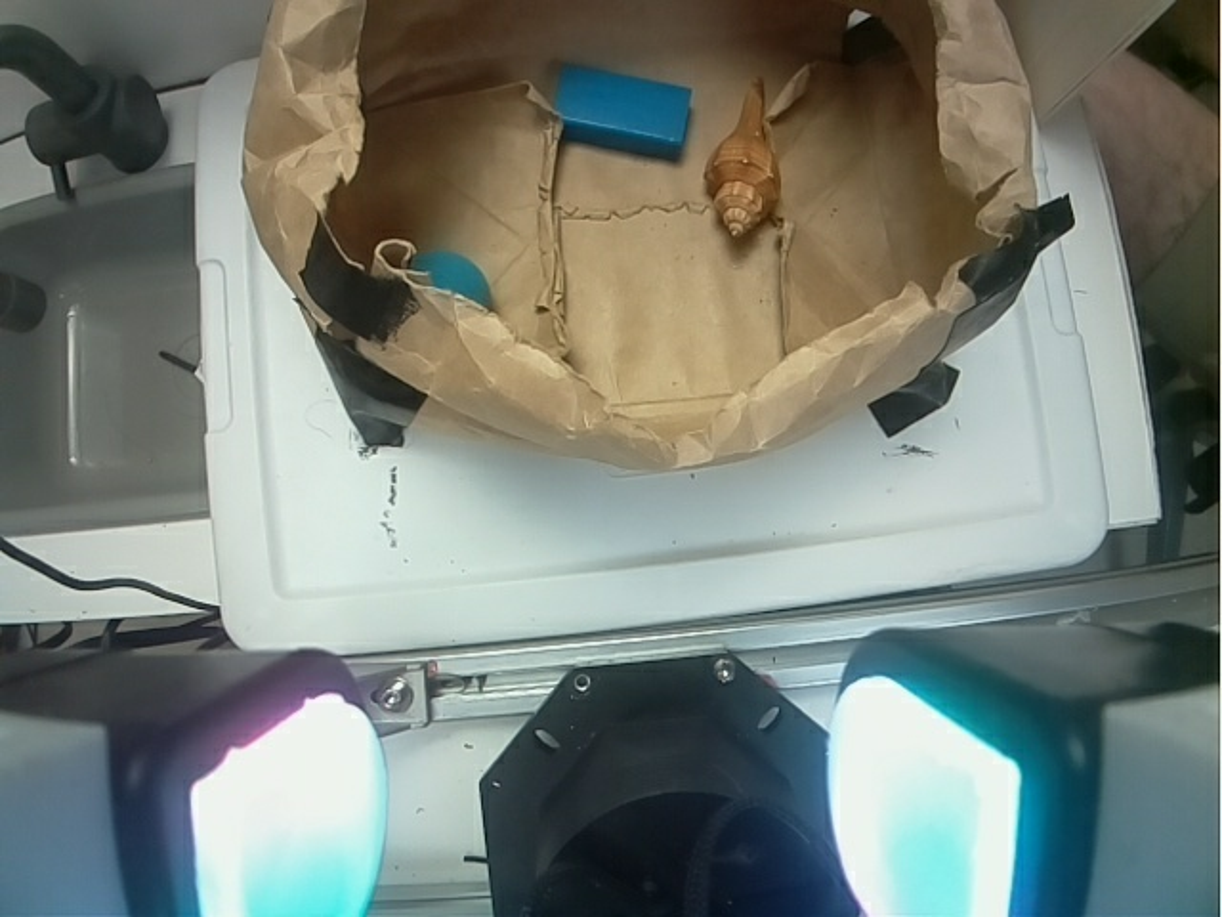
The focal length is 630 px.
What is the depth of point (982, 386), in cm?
28.9
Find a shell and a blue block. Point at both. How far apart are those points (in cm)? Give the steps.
Shell: at (743, 169), depth: about 27.4 cm
Blue block: at (623, 109), depth: about 28.9 cm
Difference in the image plane: about 6.3 cm
Depth difference = 28.9 - 27.4 = 1.5 cm
Total distance = sqrt(difference in the image plane^2 + depth difference^2) = sqrt(6.3^2 + 1.5^2) = 6.5 cm
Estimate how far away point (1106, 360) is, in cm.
28.8
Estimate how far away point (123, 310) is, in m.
0.350
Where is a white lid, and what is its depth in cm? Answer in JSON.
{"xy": [631, 514], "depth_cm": 29.1}
